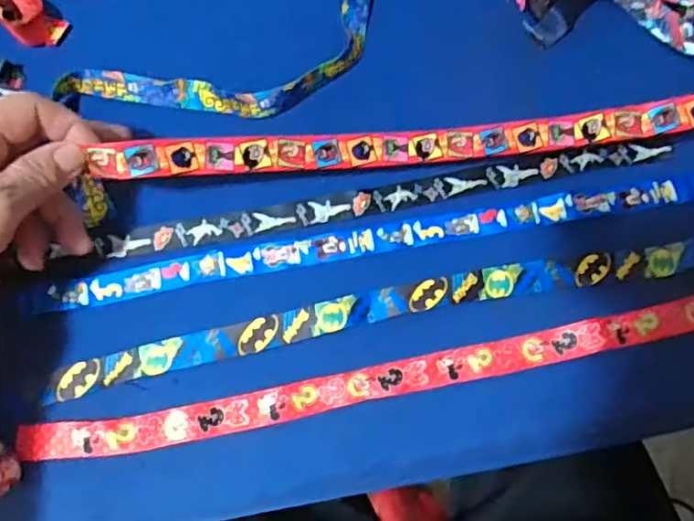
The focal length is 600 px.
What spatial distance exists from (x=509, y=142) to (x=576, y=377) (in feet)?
0.507

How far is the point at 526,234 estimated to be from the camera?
0.385 meters

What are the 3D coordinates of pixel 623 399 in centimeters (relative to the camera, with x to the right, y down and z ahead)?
(16.9, 8.5, 35.8)

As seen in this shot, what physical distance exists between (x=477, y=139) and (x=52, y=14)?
0.324m

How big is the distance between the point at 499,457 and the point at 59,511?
253 mm

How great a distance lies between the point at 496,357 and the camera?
0.361 metres

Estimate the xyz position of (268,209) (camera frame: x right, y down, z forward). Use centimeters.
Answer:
(-5.2, -3.3, 39.8)

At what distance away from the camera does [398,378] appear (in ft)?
1.170

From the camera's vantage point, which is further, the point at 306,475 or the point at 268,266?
the point at 268,266

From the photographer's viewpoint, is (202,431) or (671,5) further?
(671,5)

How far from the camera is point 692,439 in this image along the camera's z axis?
1018 millimetres

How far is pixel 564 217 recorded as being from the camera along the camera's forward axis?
1.269ft

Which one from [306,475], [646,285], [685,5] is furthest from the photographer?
[685,5]

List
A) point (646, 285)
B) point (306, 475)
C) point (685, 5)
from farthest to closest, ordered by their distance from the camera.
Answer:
point (685, 5) → point (646, 285) → point (306, 475)

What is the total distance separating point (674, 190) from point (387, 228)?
0.639 ft

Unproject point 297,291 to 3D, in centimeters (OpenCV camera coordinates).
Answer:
(-3.1, 1.9, 37.8)

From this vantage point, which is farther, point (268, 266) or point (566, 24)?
point (566, 24)

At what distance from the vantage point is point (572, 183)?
398mm

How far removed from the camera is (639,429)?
355 mm

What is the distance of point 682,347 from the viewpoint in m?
0.365

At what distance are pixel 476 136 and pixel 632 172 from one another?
114 mm

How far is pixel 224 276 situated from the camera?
0.383 m
